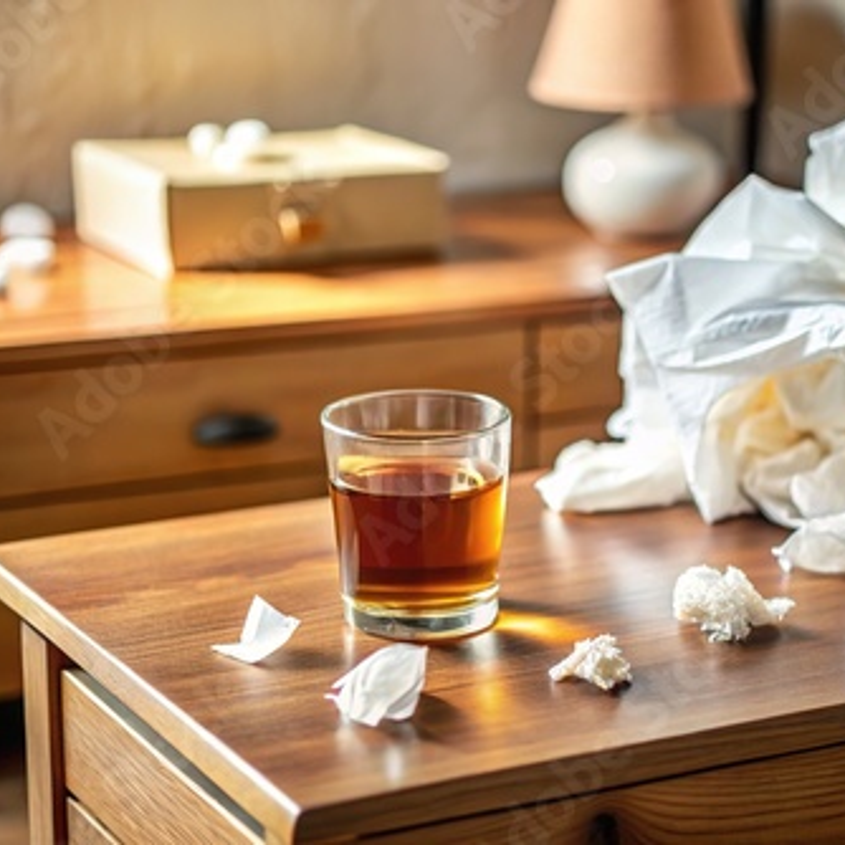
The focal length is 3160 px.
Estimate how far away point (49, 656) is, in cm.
139.3
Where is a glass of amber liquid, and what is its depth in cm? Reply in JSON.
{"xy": [418, 509], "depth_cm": 133.7}
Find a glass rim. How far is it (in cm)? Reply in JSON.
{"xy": [416, 436], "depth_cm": 141.4}
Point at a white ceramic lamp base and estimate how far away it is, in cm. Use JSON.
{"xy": [641, 178], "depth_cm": 229.9}
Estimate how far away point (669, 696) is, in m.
1.29
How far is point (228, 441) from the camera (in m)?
2.02
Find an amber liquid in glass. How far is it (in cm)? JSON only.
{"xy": [418, 532], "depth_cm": 133.9}
